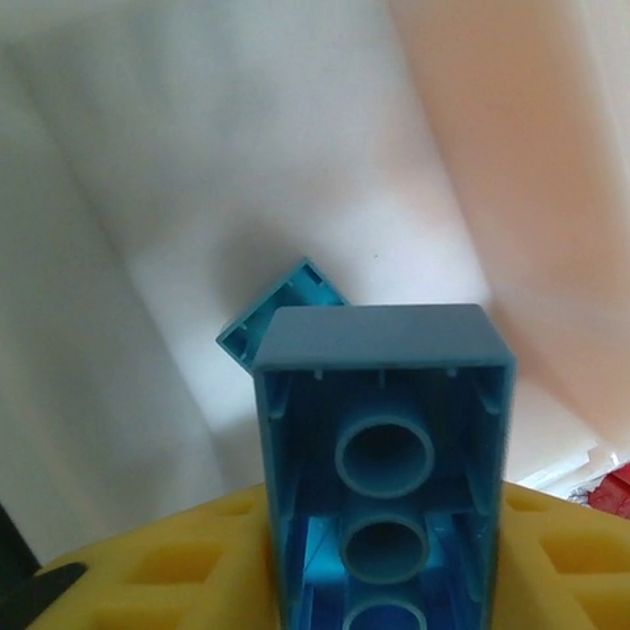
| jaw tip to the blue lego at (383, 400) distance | 32 millimetres |
